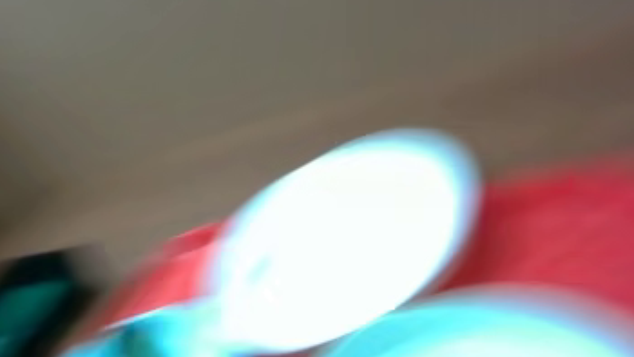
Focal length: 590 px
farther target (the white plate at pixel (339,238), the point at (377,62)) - the point at (377,62)
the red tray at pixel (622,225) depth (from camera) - 0.35 m
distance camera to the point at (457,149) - 0.49 m
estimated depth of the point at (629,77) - 0.47 m
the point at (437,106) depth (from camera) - 0.57 m
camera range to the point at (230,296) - 0.42 m
